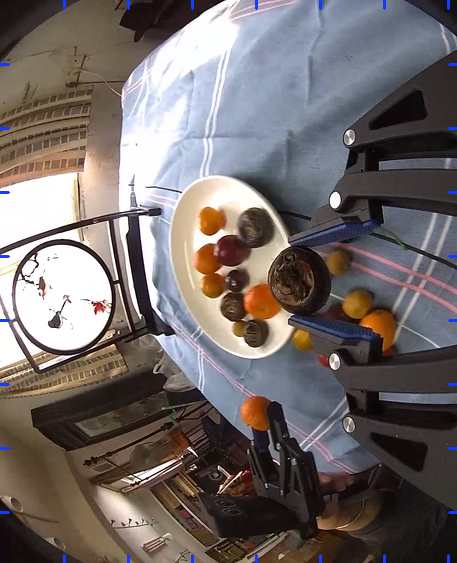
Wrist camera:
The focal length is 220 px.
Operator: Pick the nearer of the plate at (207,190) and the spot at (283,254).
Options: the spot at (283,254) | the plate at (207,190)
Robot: the spot at (283,254)
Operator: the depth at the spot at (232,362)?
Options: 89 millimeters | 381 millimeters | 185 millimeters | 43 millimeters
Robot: 381 millimeters
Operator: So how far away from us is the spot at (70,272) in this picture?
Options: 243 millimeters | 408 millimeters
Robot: 408 millimeters
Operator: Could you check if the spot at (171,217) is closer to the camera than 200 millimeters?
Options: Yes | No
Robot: No
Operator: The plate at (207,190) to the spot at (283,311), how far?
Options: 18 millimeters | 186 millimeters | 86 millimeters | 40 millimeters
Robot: 186 millimeters
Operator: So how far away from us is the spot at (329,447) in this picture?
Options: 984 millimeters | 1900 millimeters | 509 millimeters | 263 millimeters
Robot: 263 millimeters
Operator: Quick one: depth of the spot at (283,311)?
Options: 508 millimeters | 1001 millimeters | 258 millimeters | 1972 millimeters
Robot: 258 millimeters
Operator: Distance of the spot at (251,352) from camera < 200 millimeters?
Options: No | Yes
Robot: No
